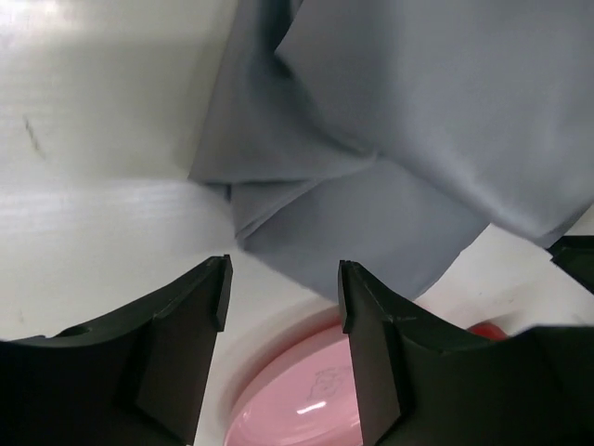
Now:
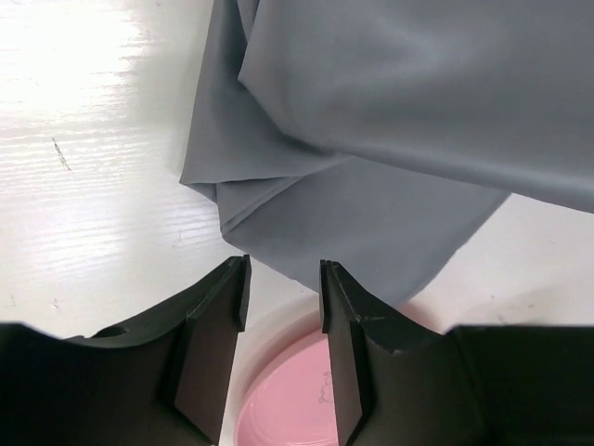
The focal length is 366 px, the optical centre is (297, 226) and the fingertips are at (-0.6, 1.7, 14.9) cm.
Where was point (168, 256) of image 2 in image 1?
[166, 260]
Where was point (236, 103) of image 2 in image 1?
[268, 87]
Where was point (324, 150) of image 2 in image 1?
[362, 151]
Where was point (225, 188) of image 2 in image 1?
[242, 188]
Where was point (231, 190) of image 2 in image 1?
[250, 192]
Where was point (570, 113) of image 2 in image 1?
out of view
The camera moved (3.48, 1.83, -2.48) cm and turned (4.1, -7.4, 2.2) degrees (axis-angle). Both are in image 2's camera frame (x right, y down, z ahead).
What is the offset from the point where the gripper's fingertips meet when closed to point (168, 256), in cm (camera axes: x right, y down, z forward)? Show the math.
In image 1: (166, 260)
Lens distortion: small
Without the rotation = (166, 260) rotated by (-4.1, 7.4, -2.2) degrees = (218, 289)
Disparity in x = 218 − 168 = 50 px
Pixels from centre = 218 − 297 = -79 px
Depth = (focal length × move right − pixels from centre × move ahead) ÷ disparity = (366 × 3.48 − (-79) × (-2.48)) ÷ 50 = (1273.68 − 195.92) ÷ 50 = 1077.76 ÷ 50 = 21.6 cm
Right of the camera = (x − centre x) × depth ÷ focal length = (168 − 297) × 21.6 ÷ 366 = -7.6 cm
Down from the camera = (y − centre y) × depth ÷ focal length = (256 − 226) × 21.6 ÷ 366 = 1.8 cm
Offset = (right, down, depth) − fingertips = (-7.6, 1.8, 21.6) − (-0.6, 1.7, 14.9) = (-7.0, 0.1, 6.7) cm
Would closing now pinch that exact spot? no
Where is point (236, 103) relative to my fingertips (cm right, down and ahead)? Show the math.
In image 1: (268, 87)
Lens distortion: small
Without the rotation = (268, 87) rotated by (-4.1, 7.4, -2.2) degrees = (311, 117)
Disparity in x = 311 − 236 = 75 px
Pixels from centre = 311 − 297 = 14 px
Depth = (focal length × move right − pixels from centre × move ahead) ÷ disparity = (366 × 3.48 − 14 × (-2.48)) ÷ 75 = (1273.68 − (-34.72)) ÷ 75 = 1308.4 ÷ 75 = 17.4 cm
Right of the camera = (x − centre x) × depth ÷ focal length = (236 − 297) × 17.4 ÷ 366 = -2.9 cm
Down from the camera = (y − centre y) × depth ÷ focal length = (103 − 226) × 17.4 ÷ 366 = -5.8 cm
Offset = (right, down, depth) − fingertips = (-2.9, -5.8, 17.4) − (-0.6, 1.7, 14.9) = (-2.3, -7.5, 2.5) cm
Would closing now pinch that exact spot? no
